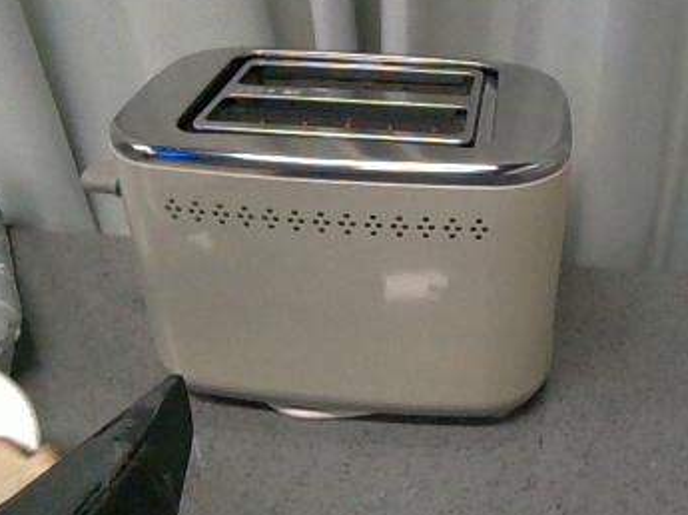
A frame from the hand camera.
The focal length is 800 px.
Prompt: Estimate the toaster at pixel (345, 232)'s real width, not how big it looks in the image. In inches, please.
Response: Just about 9.2 inches.

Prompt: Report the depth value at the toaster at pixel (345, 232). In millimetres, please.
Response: Close to 408 millimetres.

